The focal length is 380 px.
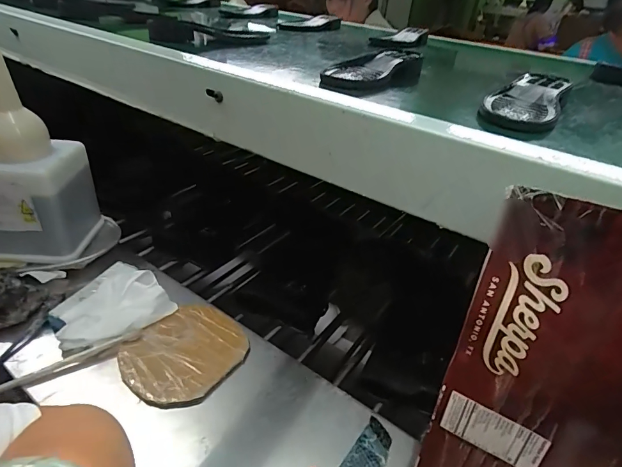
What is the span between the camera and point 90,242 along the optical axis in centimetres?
67.0

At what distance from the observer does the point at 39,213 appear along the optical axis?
1.916 feet

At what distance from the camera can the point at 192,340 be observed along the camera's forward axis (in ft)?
1.74

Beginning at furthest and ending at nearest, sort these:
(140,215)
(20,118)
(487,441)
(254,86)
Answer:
(140,215) → (20,118) → (254,86) → (487,441)

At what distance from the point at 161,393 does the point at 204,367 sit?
5.7 centimetres

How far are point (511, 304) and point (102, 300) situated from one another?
1.721 feet

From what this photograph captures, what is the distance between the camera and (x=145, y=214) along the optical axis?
0.86 m

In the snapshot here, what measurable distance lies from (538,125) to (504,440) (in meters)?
0.30

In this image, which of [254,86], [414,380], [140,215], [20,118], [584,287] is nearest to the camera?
[584,287]

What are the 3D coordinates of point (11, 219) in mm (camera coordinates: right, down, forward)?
(-455, -22, 583)

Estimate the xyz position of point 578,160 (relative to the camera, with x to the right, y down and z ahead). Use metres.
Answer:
(0.201, -0.055, 0.290)

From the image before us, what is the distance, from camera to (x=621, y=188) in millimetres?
261

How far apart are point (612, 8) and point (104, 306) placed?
1.46m

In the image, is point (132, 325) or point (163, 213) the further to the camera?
point (163, 213)

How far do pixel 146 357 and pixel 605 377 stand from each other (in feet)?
1.59

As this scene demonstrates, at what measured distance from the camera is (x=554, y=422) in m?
0.30

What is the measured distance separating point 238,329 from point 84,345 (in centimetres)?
19.7

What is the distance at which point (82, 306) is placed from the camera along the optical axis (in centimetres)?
54.0

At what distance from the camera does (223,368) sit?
49.5 cm

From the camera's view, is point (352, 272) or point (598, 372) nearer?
point (598, 372)

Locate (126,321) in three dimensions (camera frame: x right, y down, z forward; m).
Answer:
(-0.252, 0.120, 0.524)

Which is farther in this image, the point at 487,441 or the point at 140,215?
the point at 140,215

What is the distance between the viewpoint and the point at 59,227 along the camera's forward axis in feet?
1.96
